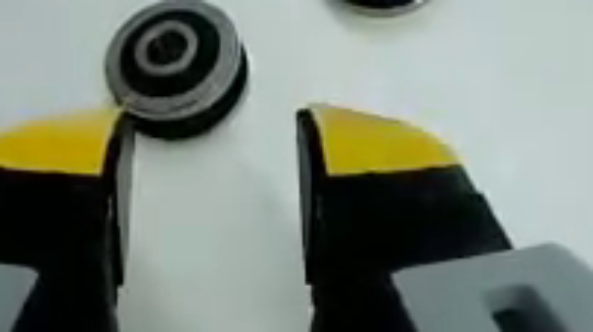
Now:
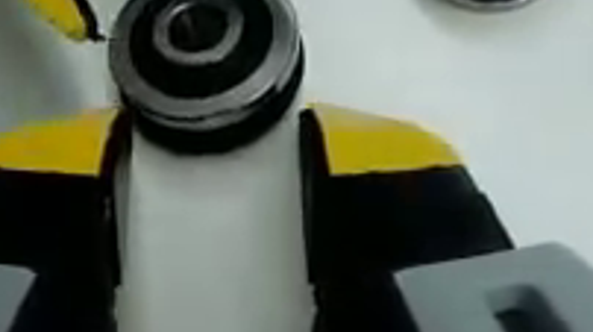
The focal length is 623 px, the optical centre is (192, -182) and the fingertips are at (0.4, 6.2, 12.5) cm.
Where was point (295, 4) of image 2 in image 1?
[235, 24]
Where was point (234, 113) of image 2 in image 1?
[197, 105]
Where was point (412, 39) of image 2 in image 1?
[330, 43]
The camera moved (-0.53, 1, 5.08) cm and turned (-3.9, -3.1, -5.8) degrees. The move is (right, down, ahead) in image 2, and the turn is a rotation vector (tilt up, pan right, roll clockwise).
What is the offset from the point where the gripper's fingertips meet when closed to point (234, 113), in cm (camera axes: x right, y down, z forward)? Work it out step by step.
In image 1: (197, 105)
Lens distortion: too large to triangulate
Depth ≈ 11.2 cm
Right of the camera ≈ 0.8 cm
Down from the camera ≈ 5.8 cm
From the fingertips = (right, down, depth) - fingertips = (0.8, 5.8, 11.2) - (0.4, 6.2, 12.5) = (0.4, -0.4, -1.3) cm
If I closed now, would that point be between the fingertips? yes
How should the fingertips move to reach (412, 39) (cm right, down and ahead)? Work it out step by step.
In image 1: (330, 43)
Lens distortion: too large to triangulate
Depth ≈ 13.1 cm
Right of the camera ≈ 5.1 cm
Down from the camera ≈ 5.1 cm
From the fingertips = (right, down, depth) - fingertips = (5.1, 5.1, 13.1) - (0.4, 6.2, 12.5) = (4.7, -1.1, 0.6) cm
If I closed now, would that point be between the fingertips? maybe
